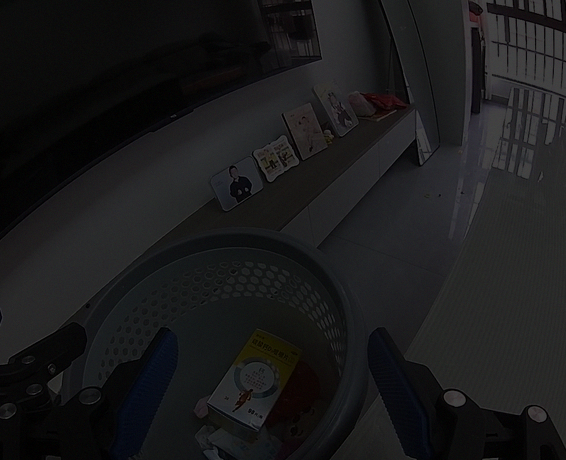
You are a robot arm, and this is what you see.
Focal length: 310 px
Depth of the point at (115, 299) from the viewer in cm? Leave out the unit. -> 27.4
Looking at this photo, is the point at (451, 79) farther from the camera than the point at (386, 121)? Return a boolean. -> true
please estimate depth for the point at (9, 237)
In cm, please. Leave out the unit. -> 53.0
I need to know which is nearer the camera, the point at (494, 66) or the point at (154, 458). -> point at (154, 458)
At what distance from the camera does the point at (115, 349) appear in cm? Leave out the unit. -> 26.8
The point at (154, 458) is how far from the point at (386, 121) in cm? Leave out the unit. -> 146.7
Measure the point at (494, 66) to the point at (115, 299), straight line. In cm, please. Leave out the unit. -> 377.5
